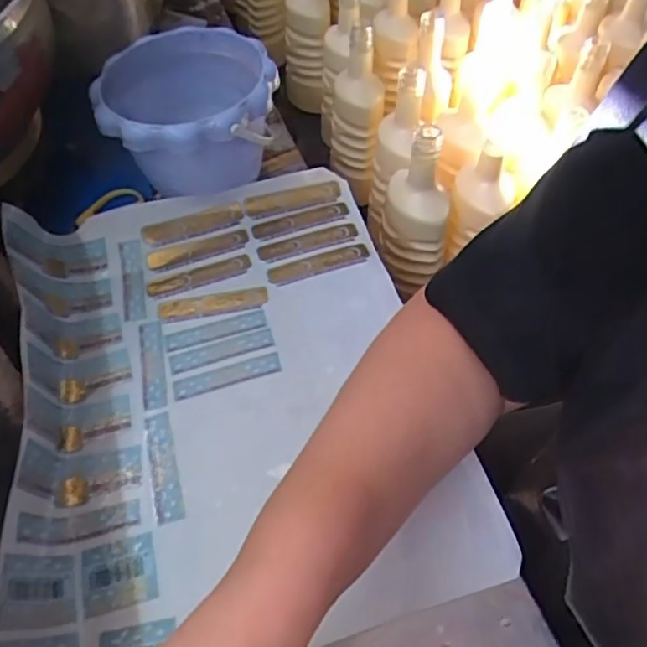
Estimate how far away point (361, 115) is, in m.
0.858
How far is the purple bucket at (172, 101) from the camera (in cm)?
56.7
